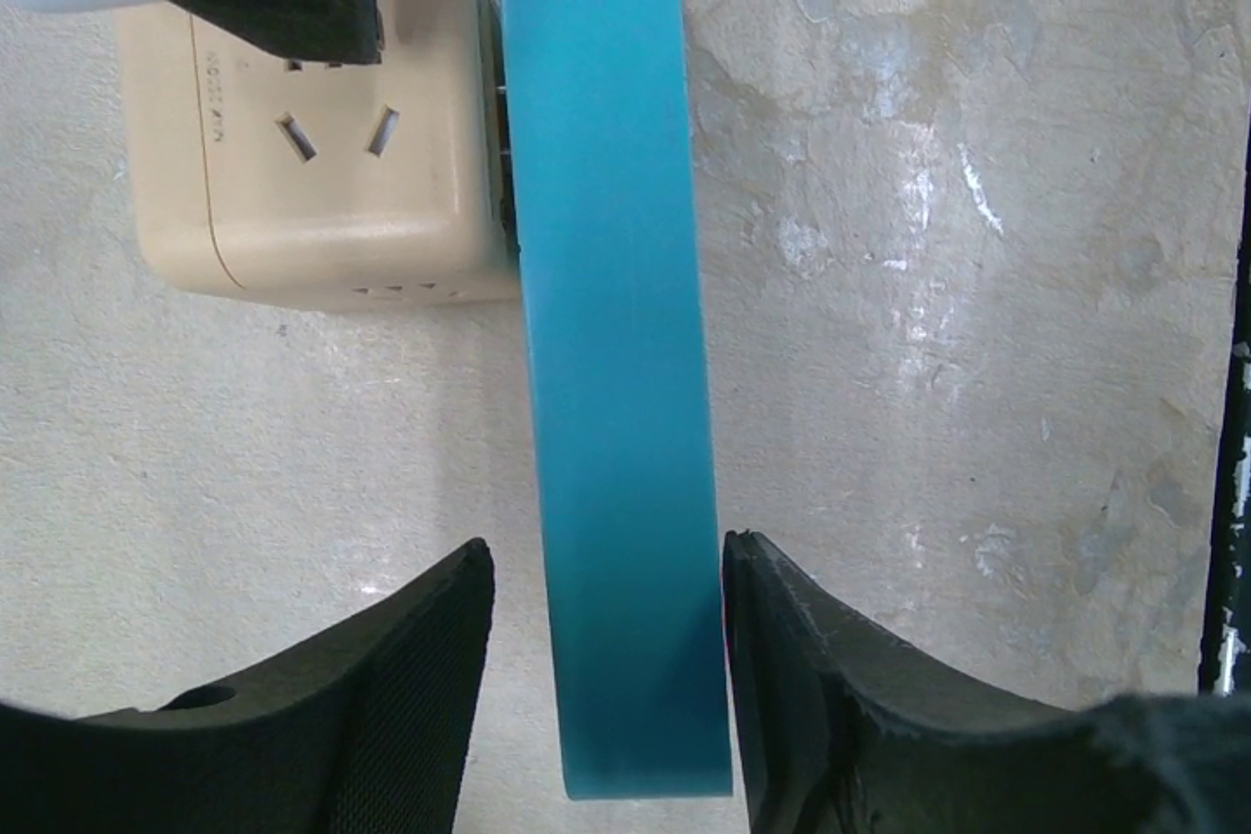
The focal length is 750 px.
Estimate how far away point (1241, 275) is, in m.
0.17
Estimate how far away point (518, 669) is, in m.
0.18
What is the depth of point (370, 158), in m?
0.12
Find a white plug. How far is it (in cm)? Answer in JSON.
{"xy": [322, 174], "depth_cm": 11.7}
